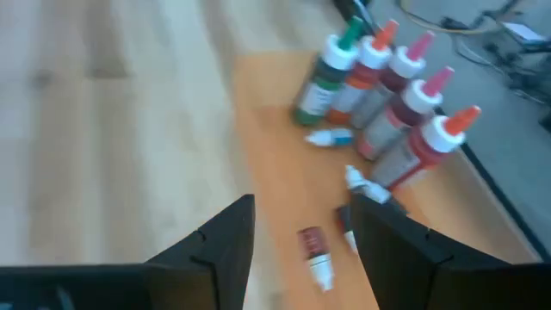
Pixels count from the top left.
lateral/vertical alignment correction for the tall bottles at (378, 95)
(A) 91 mm to the right, 16 mm up
(B) 91 mm to the left, 16 mm up
Answer: A
Would moving the gripper 300 mm in its pointing direction leave it still before the tall bottles at (378, 95)?
(A) No
(B) Yes
Answer: A
